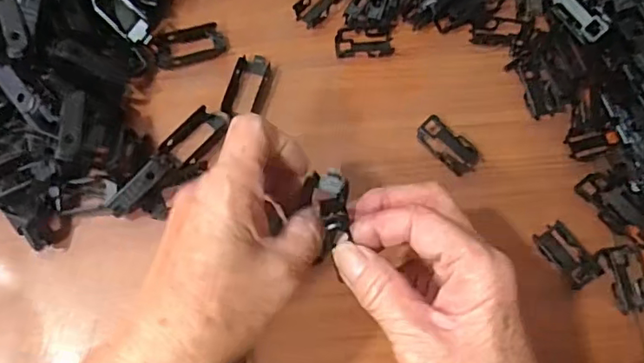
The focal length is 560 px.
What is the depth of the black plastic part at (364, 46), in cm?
39.7
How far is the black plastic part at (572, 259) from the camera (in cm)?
35.0
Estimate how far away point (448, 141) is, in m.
0.364
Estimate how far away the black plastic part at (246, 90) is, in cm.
38.6
